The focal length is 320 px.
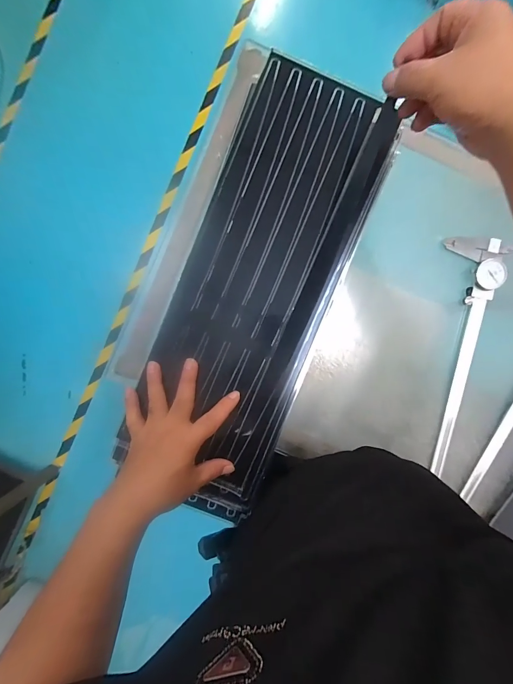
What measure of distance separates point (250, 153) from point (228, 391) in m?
0.273

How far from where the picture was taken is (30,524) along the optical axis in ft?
3.947

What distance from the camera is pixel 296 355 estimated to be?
0.377m

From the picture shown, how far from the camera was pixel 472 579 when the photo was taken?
7.37 inches

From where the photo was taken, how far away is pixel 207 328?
1.241 ft

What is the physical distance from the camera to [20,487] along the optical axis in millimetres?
1117

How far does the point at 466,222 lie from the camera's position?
0.458 meters

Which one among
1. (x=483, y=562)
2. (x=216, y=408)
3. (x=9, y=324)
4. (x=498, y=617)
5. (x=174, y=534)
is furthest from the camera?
(x=9, y=324)

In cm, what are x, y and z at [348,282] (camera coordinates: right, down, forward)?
(13.8, -8.9, 47.7)

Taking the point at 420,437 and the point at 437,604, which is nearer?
the point at 437,604

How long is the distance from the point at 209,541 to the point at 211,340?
35.8cm

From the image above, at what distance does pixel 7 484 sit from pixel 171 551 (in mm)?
1004

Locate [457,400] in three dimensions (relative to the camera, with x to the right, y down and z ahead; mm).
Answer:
(303, 87, 472)

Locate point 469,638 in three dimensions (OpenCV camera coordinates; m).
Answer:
(0.110, 0.153, 0.158)

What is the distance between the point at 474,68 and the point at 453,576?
0.345m

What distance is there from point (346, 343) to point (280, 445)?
0.608 feet

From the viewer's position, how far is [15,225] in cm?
142.3

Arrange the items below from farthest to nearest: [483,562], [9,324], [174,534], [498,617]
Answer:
1. [9,324]
2. [174,534]
3. [483,562]
4. [498,617]

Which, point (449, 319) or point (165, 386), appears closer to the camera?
point (165, 386)

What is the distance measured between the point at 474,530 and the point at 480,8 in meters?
0.383

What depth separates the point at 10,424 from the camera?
1206 mm

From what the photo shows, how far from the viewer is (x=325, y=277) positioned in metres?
0.373

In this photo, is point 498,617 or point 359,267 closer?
point 498,617
